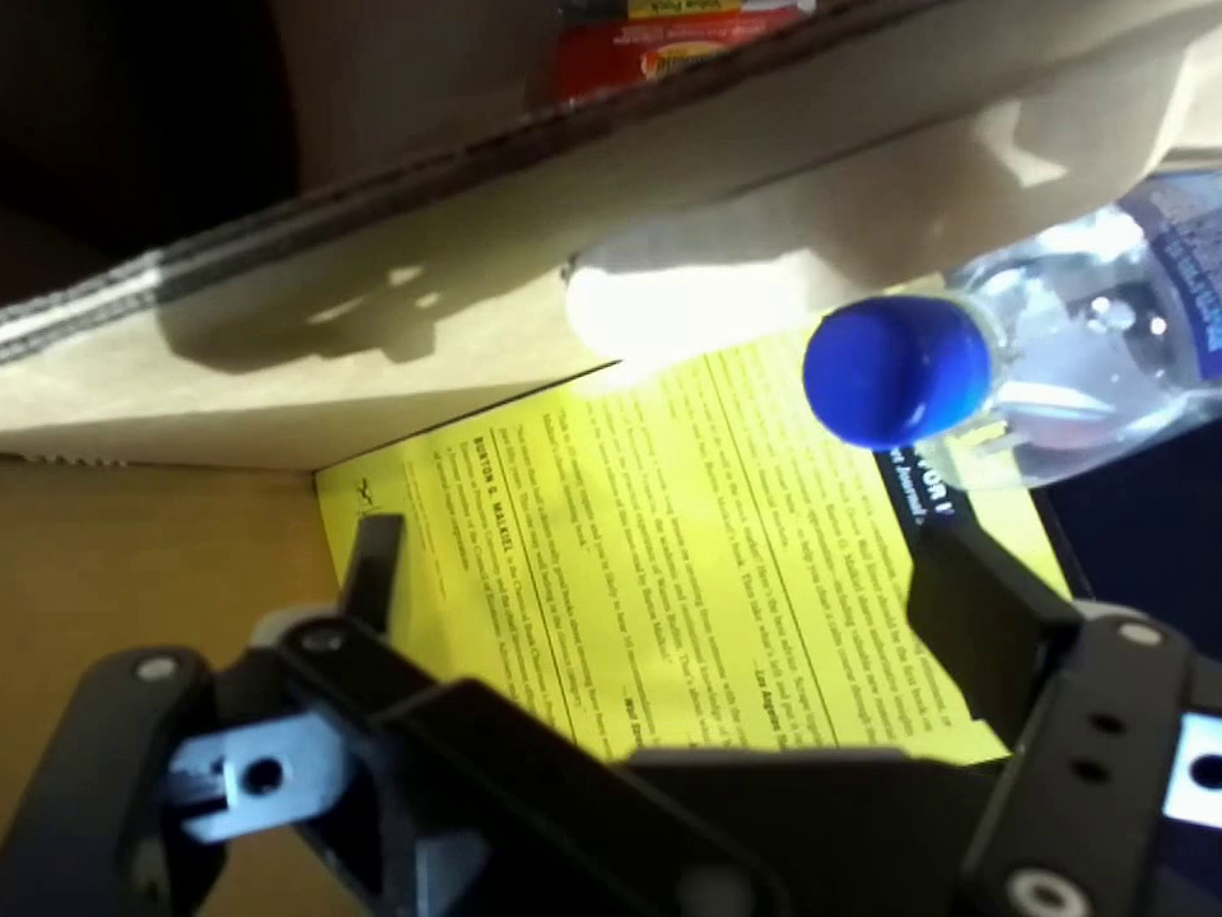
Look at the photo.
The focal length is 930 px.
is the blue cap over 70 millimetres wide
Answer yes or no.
no
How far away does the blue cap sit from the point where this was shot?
169 millimetres
